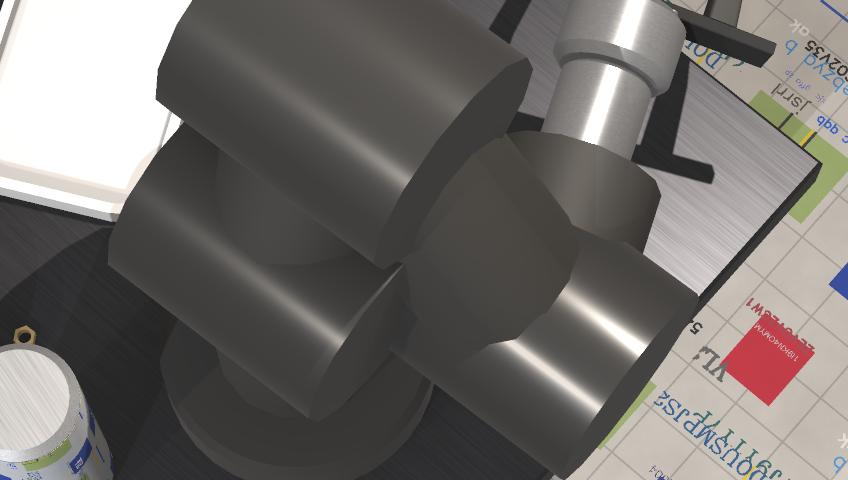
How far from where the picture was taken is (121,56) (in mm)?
1284

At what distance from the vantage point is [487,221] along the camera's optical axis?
3.345 feet

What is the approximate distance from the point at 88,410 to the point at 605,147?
0.256 metres

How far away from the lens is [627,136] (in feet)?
3.686

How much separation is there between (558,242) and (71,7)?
353 millimetres

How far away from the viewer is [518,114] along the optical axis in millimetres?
1278

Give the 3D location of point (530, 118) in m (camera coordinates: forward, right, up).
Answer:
(1.277, 0.053, 0.061)

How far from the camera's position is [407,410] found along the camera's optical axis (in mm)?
1193

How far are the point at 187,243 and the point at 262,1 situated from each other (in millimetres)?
127

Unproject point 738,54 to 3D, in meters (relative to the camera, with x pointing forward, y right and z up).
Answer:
(1.164, 0.144, 0.085)

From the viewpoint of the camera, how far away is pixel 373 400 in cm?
119.4

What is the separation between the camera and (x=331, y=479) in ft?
3.932

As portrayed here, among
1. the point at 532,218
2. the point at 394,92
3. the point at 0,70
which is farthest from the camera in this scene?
the point at 0,70

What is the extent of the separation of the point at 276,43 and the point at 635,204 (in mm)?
217

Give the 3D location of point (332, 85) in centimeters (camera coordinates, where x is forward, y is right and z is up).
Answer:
(94.8, -3.4, 5.8)

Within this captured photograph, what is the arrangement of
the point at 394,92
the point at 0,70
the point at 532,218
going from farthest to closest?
the point at 0,70
the point at 532,218
the point at 394,92

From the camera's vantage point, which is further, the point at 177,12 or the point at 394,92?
the point at 177,12

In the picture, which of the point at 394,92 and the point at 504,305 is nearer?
the point at 394,92

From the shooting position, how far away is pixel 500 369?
1.068 metres

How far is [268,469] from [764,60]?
0.974 feet

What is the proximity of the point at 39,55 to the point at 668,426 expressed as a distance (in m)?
0.730

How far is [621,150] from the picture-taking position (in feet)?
3.676

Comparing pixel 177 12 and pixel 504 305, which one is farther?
pixel 177 12
